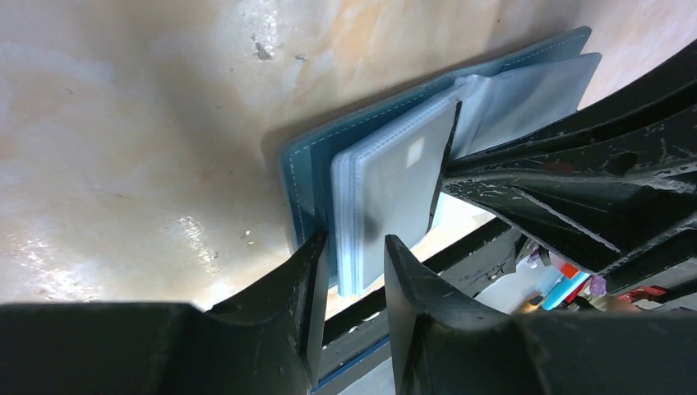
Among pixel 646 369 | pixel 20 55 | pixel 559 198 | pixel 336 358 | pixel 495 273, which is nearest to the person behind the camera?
pixel 646 369

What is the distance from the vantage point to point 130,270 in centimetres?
11.2

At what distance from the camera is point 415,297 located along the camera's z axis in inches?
3.19

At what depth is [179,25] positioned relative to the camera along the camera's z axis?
0.251ft

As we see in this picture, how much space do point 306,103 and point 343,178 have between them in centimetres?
2.6

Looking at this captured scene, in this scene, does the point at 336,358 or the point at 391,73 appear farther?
the point at 336,358

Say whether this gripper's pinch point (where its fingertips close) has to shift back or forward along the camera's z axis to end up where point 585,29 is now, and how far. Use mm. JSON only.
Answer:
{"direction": "forward", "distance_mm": 19}

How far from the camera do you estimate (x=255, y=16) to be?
0.08m

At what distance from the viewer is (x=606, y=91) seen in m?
0.25

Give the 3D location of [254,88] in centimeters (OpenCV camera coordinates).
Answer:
(-2.7, -3.0, 9.6)

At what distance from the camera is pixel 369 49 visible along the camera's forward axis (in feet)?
0.36

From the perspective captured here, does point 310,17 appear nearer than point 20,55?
No

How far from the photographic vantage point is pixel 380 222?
0.14m

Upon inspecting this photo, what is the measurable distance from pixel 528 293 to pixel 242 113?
2.315ft

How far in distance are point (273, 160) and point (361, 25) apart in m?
0.05

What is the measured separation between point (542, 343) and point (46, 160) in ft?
0.33

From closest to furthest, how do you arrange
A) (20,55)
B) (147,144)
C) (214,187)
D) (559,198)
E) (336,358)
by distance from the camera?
1. (20,55)
2. (147,144)
3. (214,187)
4. (559,198)
5. (336,358)

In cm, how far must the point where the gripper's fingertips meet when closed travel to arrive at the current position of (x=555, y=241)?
8.9

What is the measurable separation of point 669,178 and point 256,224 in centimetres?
13.3

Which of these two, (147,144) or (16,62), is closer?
(16,62)

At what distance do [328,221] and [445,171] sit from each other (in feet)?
0.20

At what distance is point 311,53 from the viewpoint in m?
0.10

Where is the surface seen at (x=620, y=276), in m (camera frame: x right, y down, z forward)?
(0.106, 0.031, 0.140)

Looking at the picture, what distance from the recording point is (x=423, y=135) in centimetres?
13.2

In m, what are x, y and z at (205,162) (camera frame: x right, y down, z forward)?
(-0.043, -0.010, 0.102)

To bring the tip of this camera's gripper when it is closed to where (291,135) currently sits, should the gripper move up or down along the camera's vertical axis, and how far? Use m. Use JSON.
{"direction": "up", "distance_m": 0.039}

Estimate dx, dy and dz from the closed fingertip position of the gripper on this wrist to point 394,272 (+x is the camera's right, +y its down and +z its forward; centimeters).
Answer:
(1.2, 0.3, -4.1)
